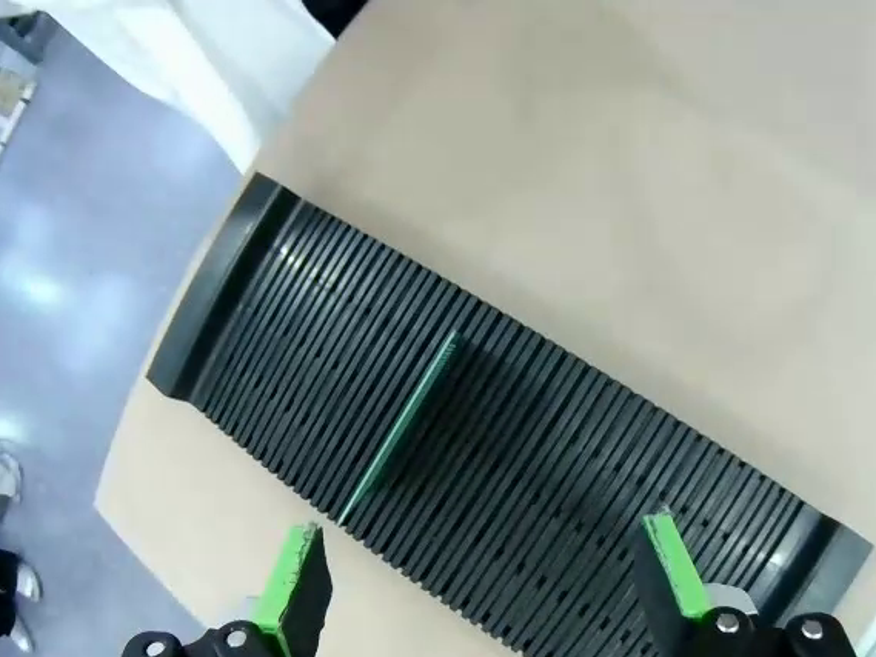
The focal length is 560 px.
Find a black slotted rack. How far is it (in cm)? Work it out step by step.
Pixel: (304, 337)
Edge pixels: (420, 585), (569, 353)
Size in pixels = sqrt((569 - 420)^2 + (585 - 353)^2) = 276 px
Physical size: about 17.9 cm
Depth = focal length * physical size / size in pixels = 560 * 17.9 / 276 = 36.3 cm
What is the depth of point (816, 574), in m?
0.272
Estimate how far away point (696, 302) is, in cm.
34.5
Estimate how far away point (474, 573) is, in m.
0.338
